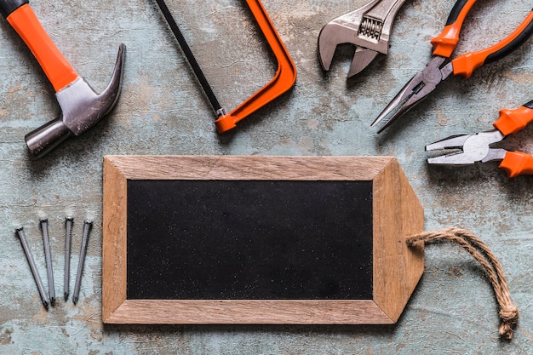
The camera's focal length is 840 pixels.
**open gripper how much for the twine string?**
0.013m.

**Work out how long the nail at (48, 259) is.
a. 0.037m
b. 0.073m**
b. 0.073m

**Estimate how far from the lens the nail at (48, 259) is.
a. 1.341m
b. 0.694m
c. 2.593m**
b. 0.694m

**How wide do my fingers need to spread to hold the nail at (48, 259)?**
0.004m.

